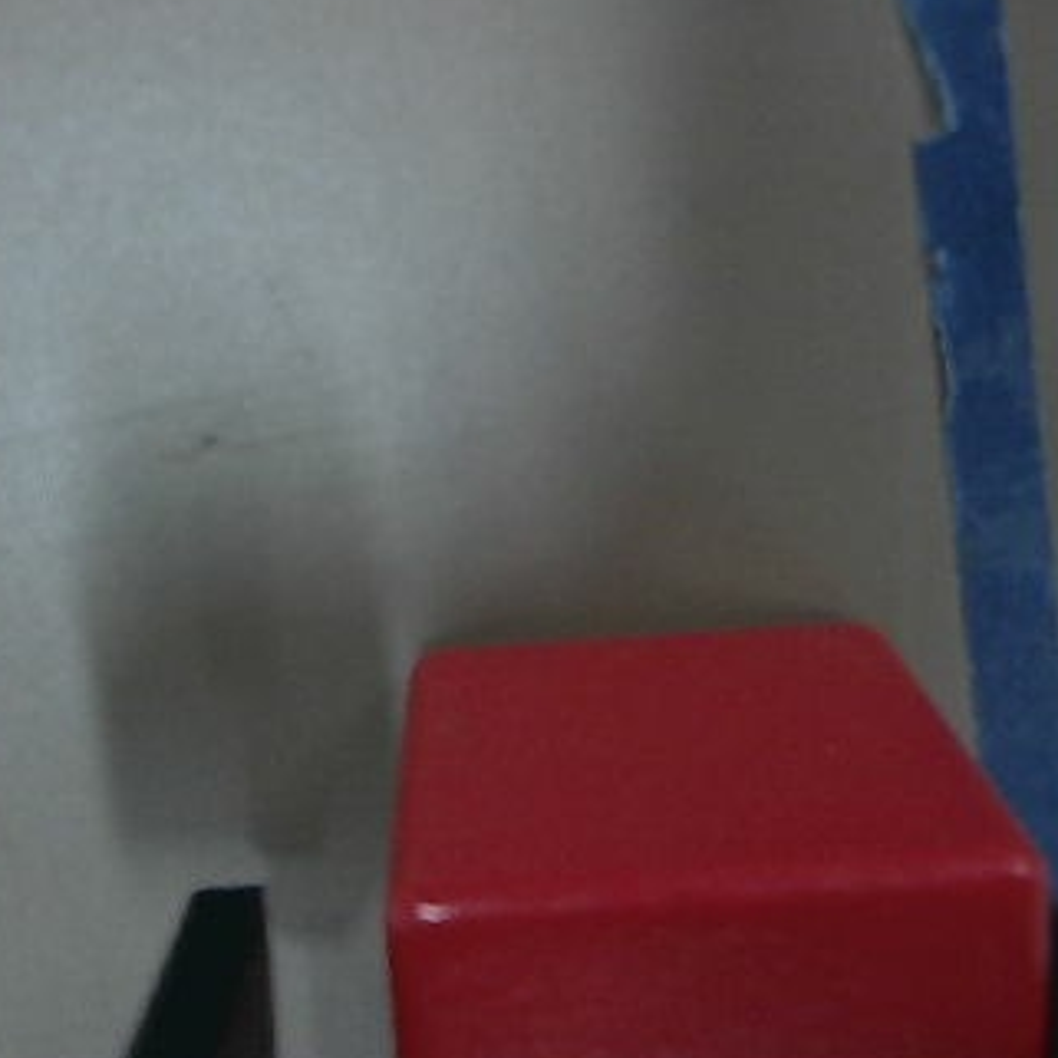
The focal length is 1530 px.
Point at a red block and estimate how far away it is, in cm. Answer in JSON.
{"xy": [720, 914], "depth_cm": 11.2}
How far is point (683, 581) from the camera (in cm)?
16.0
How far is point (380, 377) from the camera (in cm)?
15.5
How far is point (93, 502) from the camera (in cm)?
15.7
